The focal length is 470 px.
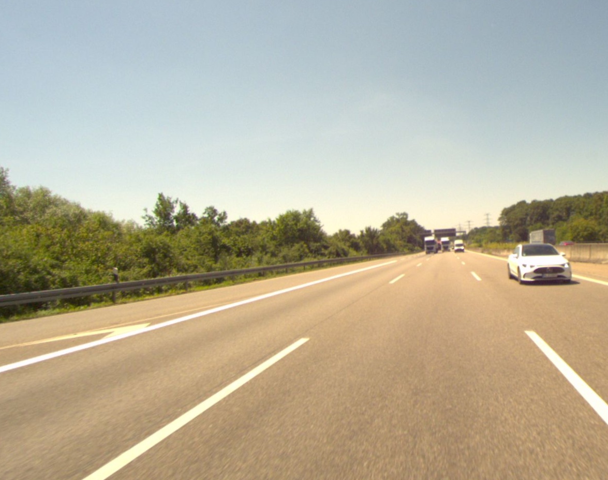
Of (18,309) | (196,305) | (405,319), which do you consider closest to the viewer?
(405,319)

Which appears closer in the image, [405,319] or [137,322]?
[405,319]

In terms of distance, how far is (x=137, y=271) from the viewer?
24.9 meters

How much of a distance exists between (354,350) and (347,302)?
6.73m

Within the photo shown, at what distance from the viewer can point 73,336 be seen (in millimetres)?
12208

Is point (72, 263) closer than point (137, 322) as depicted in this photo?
No

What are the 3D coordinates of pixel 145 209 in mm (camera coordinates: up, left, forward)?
(2080, 10110, 37734)

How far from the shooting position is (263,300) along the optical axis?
17377 mm

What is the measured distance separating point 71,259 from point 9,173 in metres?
25.8

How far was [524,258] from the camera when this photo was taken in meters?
18.7

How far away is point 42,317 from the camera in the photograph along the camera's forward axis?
17810mm

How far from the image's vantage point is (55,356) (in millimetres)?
9819

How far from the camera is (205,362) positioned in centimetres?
793

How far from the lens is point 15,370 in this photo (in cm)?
883

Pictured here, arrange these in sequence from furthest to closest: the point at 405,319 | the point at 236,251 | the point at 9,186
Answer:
the point at 9,186 > the point at 236,251 > the point at 405,319

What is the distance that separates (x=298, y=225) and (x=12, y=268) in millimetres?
41134

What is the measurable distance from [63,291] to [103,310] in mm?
2281

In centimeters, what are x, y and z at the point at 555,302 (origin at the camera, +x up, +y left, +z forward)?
(-169, -679, 1140)

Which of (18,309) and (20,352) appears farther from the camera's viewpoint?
(18,309)

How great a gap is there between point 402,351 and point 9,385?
5347 mm

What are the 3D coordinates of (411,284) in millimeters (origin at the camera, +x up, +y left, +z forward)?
(-1868, -4658, 19486)

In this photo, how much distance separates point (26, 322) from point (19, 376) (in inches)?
357

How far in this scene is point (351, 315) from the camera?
11.5 m
